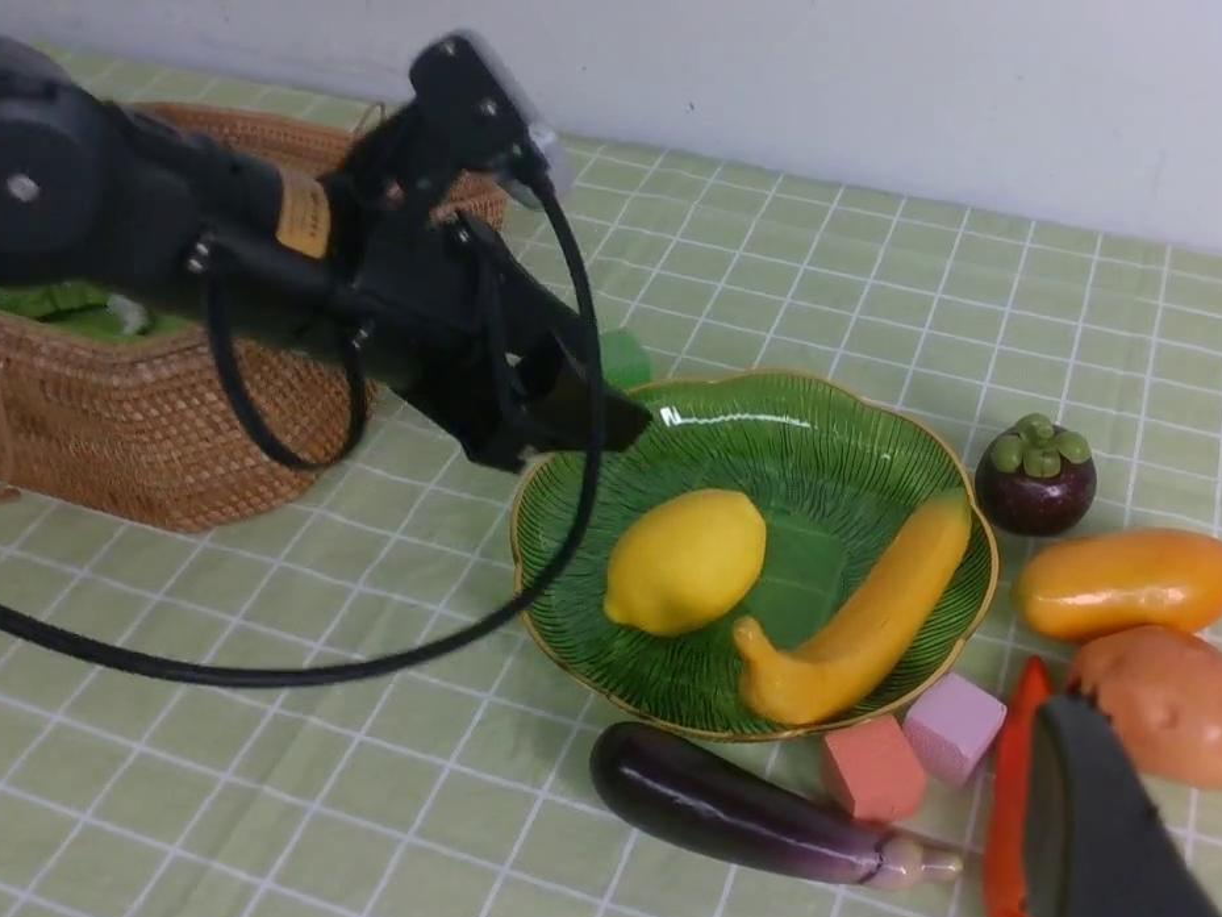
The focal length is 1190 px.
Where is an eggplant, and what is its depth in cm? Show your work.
Position in the image: (682, 793)
Edges: (591, 755), (909, 887)
Span in the image = √((909 − 591)² + (887 − 755)²) = 344 px
True span ≈ 14.8 cm
Distance from the camera = focal length × true span ÷ span in the image = 1190 × 14.8 ÷ 344 = 51.2 cm
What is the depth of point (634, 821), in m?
0.521
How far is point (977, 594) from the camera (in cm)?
59.0
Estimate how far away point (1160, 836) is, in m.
0.087
